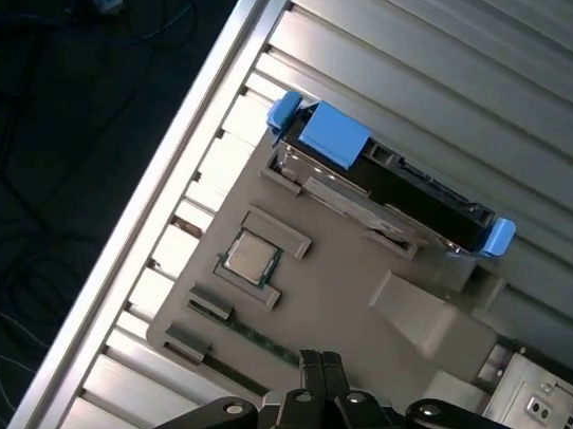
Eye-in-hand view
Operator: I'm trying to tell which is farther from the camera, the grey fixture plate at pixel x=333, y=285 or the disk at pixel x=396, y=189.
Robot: That's the grey fixture plate.
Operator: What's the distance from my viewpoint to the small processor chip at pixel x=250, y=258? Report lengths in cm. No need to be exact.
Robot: Around 33 centimetres.
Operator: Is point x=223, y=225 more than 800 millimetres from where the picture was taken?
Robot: no
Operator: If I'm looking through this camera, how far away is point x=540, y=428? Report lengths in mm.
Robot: Depth: 295 millimetres.
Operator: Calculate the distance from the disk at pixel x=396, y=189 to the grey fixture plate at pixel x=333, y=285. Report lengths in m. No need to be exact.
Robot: ~0.17 metres
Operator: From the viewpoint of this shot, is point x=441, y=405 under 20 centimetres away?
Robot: yes
